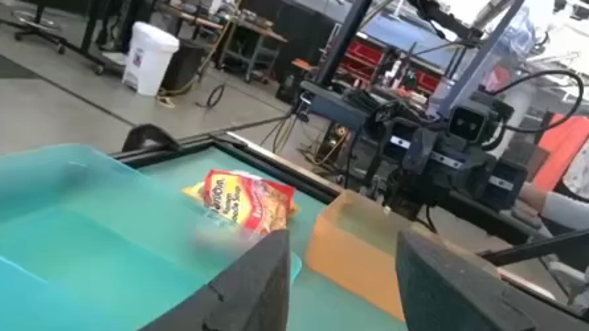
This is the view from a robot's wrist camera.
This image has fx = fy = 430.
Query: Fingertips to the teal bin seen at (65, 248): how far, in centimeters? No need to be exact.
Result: Something like 35 centimeters.
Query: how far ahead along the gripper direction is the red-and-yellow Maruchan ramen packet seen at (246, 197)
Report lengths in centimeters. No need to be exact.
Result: 39 centimeters more.
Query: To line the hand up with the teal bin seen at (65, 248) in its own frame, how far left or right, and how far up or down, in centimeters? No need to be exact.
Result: To line the gripper up with the teal bin seen at (65, 248) in its own frame, it should move 22 centimeters to the left and 13 centimeters down.
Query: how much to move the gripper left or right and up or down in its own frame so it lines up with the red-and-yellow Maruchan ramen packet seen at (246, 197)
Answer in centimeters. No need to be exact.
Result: The gripper should go 8 centimeters to the left and 15 centimeters down.
